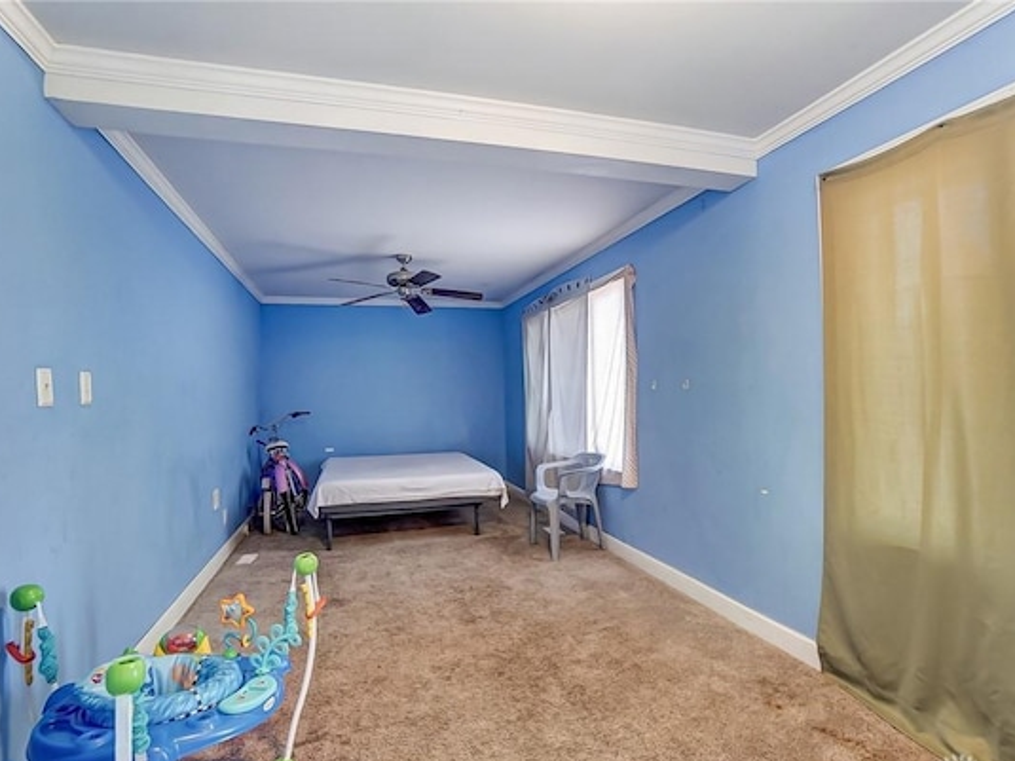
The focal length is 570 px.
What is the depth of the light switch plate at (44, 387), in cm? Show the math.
Endpoints: (43, 367), (46, 407)
Physical span ≈ 12.5 cm
Span in the image = √((46 - 43)² + (407 - 367)²) = 40 px
Depth = focal length · physical span / span in the image = 570 · 12.5 / 40 = 178.1 cm
